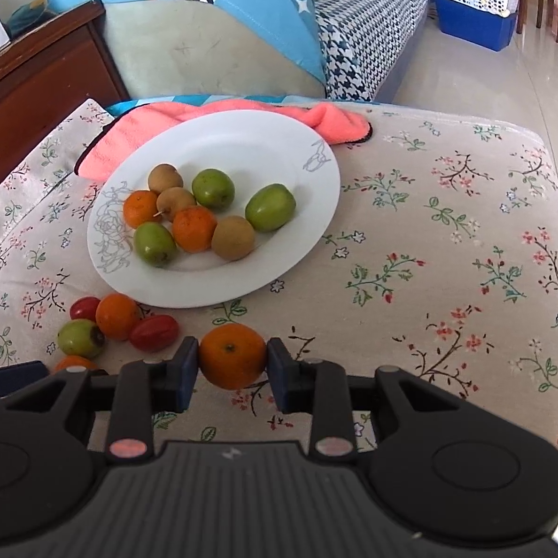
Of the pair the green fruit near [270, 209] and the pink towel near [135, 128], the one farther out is the pink towel.
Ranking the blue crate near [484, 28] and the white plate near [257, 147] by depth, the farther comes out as the blue crate.
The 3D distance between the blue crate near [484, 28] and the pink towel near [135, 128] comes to 63 inches.
